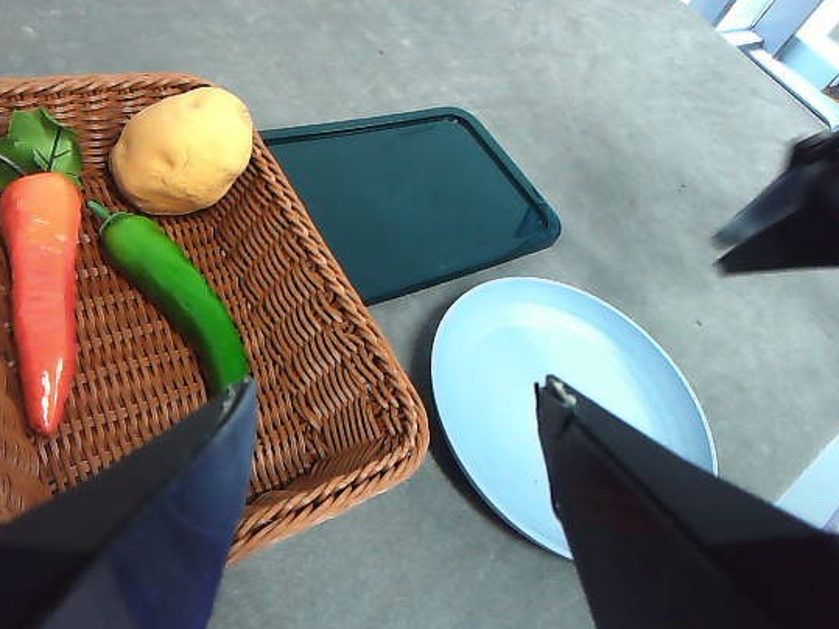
Q1. I want to know the distance between the gripper fingertips and the basket seen at [341, 399]. Give it in inches.
A1. 10.4 in

Q2. What about the pepper seen at [178, 299], within 8 in of the jaw tips? Reply YES or NO.
A2. NO

